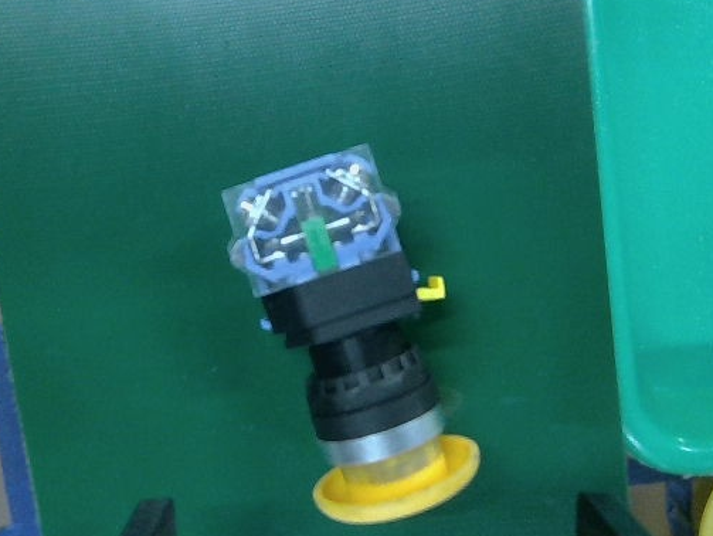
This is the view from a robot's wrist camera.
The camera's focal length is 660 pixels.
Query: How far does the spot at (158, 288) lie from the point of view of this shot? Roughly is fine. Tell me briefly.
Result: That's 160 millimeters.
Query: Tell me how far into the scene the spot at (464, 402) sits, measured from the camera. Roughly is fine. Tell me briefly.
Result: Looks like 165 millimeters.
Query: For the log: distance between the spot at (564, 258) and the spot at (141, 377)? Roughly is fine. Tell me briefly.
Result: Just about 108 millimeters.
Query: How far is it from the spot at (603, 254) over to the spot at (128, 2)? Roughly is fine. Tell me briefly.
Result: Roughly 129 millimeters in a straight line.
